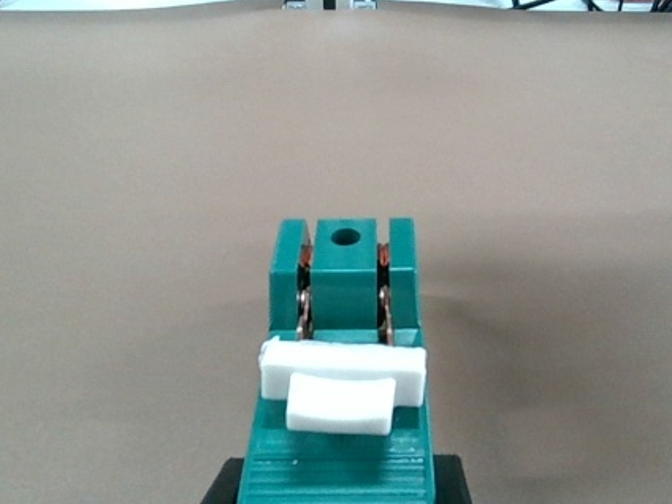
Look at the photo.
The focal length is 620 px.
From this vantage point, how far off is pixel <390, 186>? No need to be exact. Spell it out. twenty-nine centimetres
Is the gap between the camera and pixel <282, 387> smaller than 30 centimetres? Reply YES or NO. YES
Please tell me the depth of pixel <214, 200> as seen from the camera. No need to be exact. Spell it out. twenty-nine centimetres
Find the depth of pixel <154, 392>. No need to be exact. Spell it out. twenty centimetres
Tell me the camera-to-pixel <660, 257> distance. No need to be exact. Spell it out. twenty-four centimetres
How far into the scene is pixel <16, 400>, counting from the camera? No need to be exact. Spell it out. twenty centimetres
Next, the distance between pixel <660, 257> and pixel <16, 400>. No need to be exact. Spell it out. twenty-four centimetres
